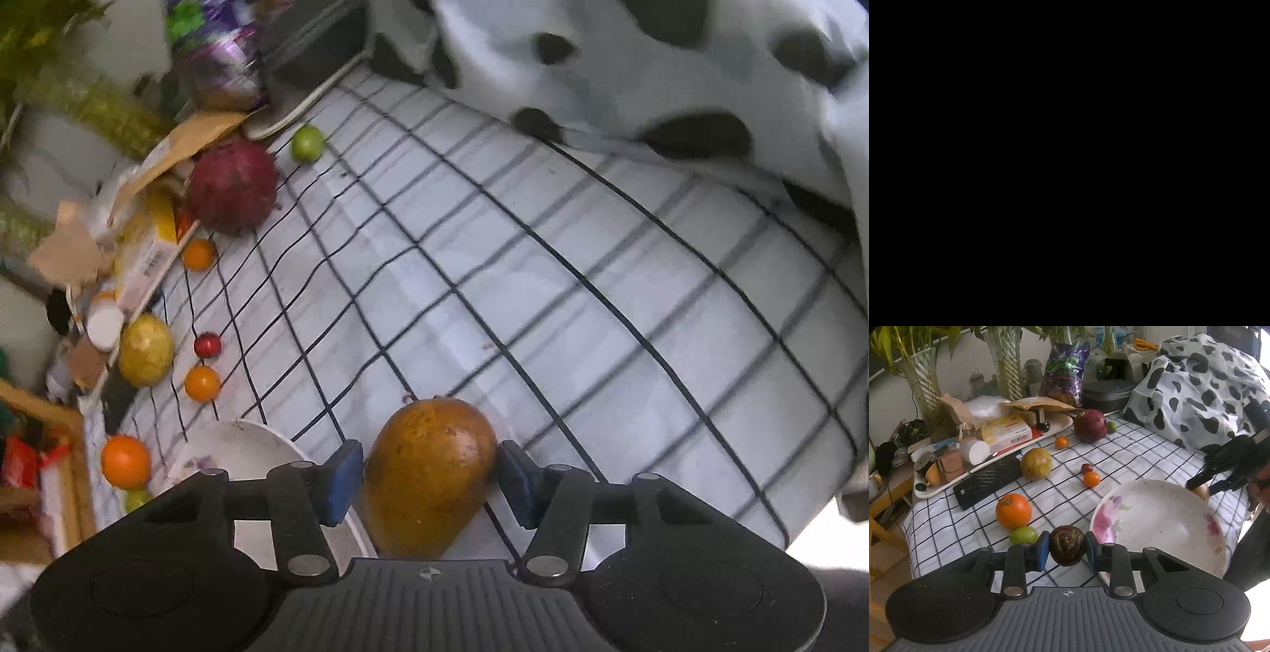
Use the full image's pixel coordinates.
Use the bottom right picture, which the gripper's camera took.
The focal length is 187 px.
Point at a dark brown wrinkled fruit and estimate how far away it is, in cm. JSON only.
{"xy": [1067, 549], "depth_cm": 12.6}
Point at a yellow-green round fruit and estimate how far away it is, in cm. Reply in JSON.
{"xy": [1036, 463], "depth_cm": 29.8}
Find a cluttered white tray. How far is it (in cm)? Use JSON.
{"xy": [1062, 425], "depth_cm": 45.8}
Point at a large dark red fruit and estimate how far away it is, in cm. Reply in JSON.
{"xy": [1090, 426], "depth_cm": 36.7}
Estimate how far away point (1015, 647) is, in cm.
3.5
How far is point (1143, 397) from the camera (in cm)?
43.8
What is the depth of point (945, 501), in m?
0.30
